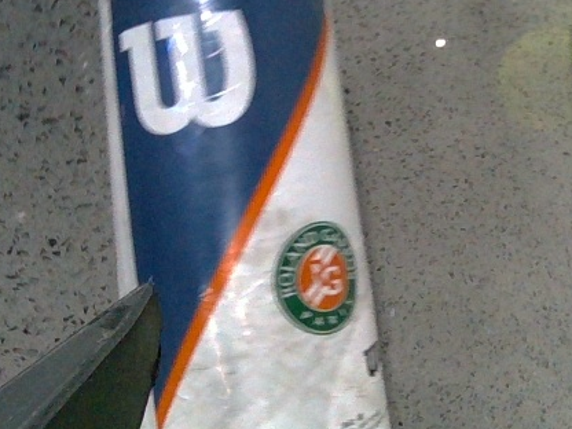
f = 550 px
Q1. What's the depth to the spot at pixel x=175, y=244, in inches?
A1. 5.5 in

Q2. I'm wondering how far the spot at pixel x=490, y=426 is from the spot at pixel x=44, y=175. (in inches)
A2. 8.9 in

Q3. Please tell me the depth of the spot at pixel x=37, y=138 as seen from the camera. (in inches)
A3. 7.6 in

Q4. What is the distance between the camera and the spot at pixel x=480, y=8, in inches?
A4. 11.2 in

